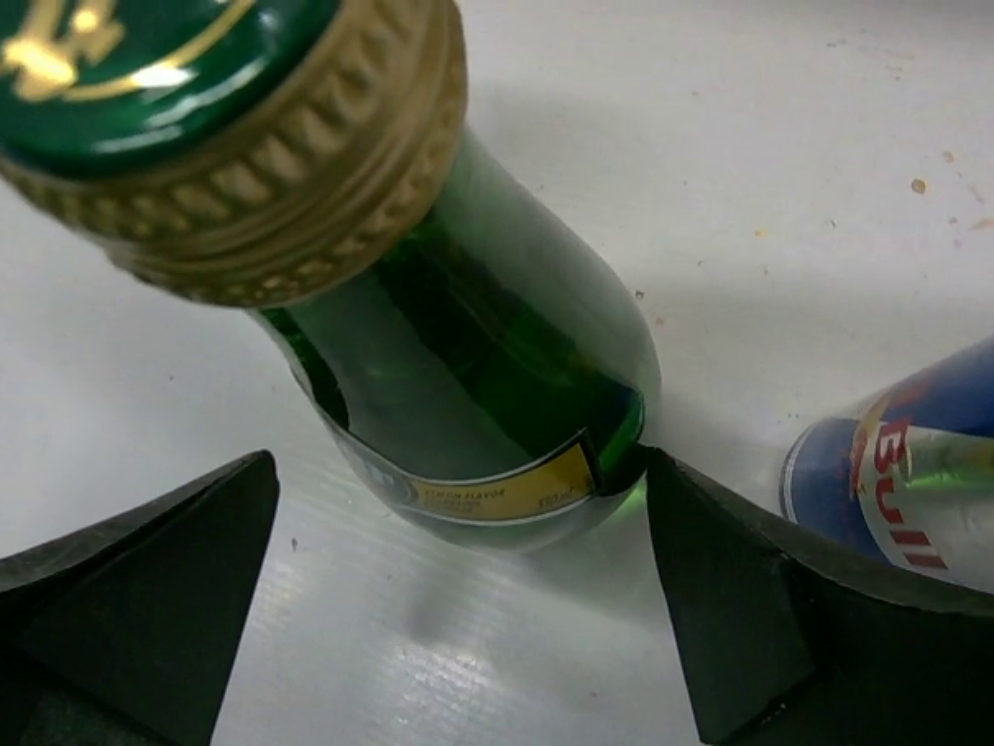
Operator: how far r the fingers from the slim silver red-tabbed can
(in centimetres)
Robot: 8.6 cm
